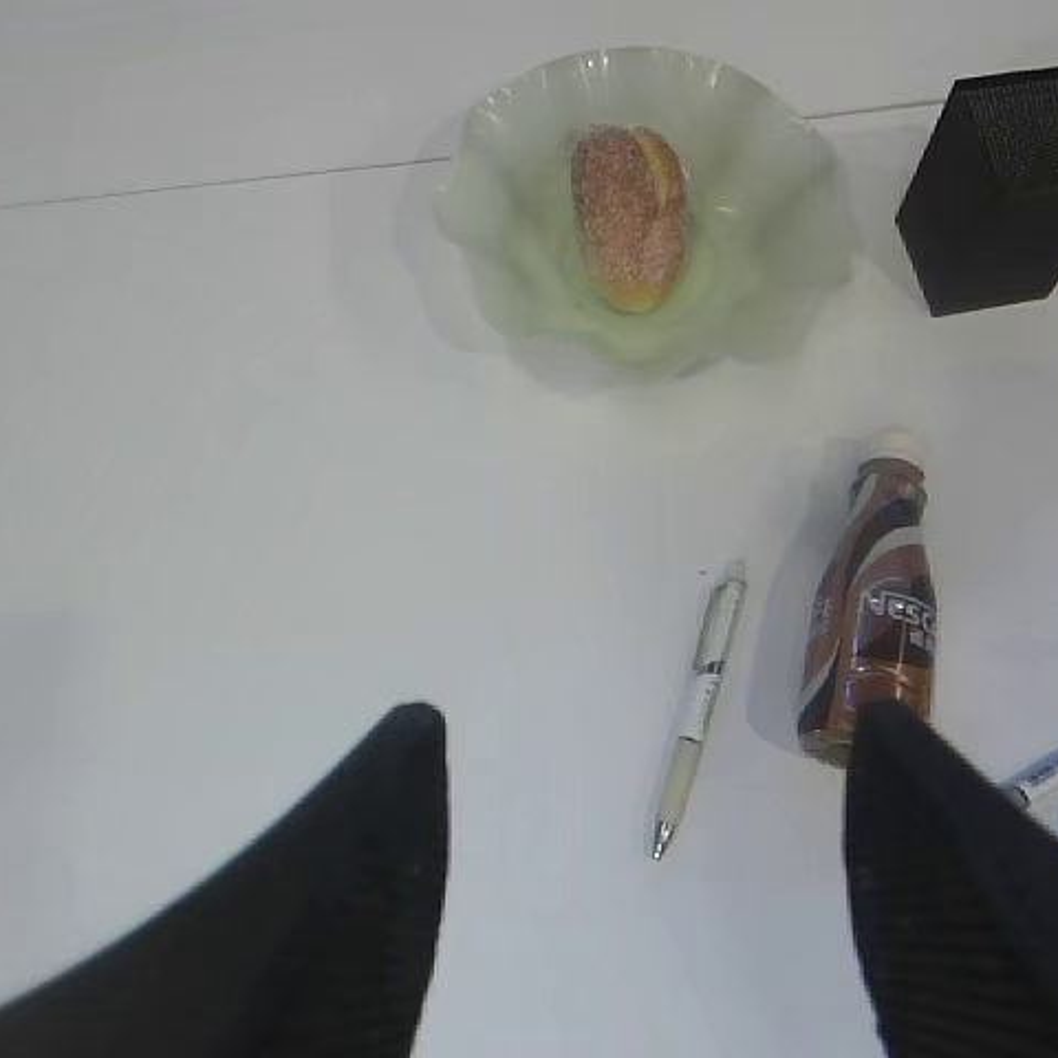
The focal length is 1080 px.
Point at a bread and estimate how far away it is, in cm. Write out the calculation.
Position in the image: (629, 177)
Endpoints: (625, 129), (635, 312)
Span in the image = √((635 - 625)² + (312 - 129)²) = 183 px
Actual span ≈ 9.7 cm
Depth = focal length × actual span / span in the image = 1080 × 9.7 / 183 = 57.2 cm
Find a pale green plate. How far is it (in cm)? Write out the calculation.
Position in the image: (770, 225)
Endpoints: (458, 157), (849, 264)
Span in the image = √((849 - 458)² + (264 - 157)²) = 405 px
Actual span ≈ 21.7 cm
Depth = focal length × actual span / span in the image = 1080 × 21.7 / 405 = 57.9 cm
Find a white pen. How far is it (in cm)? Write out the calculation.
Position in the image: (726, 600)
Endpoints: (655, 857), (736, 562)
Span in the image = √((736 - 655)² + (857 - 562)²) = 306 px
Actual span ≈ 14.8 cm
Depth = focal length × actual span / span in the image = 1080 × 14.8 / 306 = 52.2 cm
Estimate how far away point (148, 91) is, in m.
0.654
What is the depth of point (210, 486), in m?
0.552
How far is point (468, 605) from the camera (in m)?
0.533
